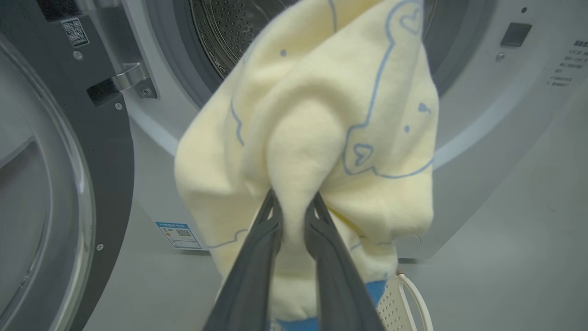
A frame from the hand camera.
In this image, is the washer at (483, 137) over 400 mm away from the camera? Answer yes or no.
no

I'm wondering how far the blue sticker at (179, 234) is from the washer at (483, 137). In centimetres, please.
around 52.3 cm

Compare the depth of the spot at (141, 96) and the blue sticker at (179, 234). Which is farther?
the blue sticker at (179, 234)

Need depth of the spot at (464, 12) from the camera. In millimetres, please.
around 205 mm

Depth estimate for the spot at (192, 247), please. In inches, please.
around 18.9 in

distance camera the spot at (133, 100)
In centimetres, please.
around 26.5 cm

